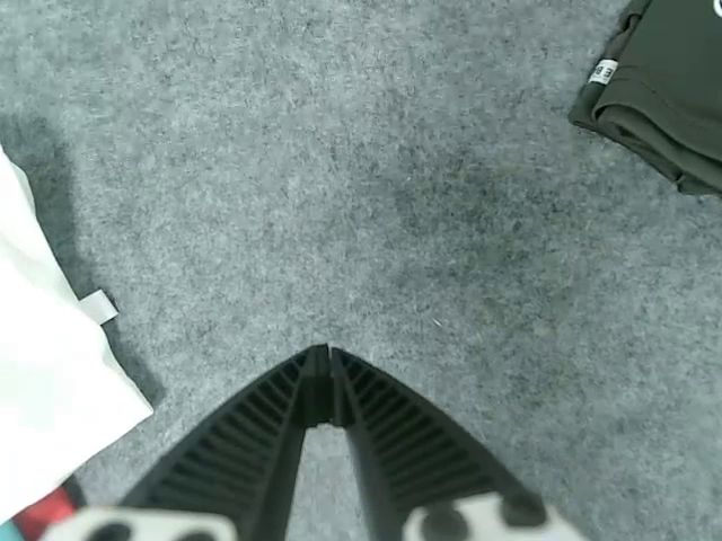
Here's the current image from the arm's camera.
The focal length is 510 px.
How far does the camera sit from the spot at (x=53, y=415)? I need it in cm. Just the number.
20.5

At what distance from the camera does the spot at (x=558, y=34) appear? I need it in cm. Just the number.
23.0

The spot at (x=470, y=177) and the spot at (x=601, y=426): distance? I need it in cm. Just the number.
12.3

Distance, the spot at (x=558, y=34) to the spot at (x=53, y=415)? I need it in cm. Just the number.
27.0

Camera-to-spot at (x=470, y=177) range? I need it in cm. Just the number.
22.8

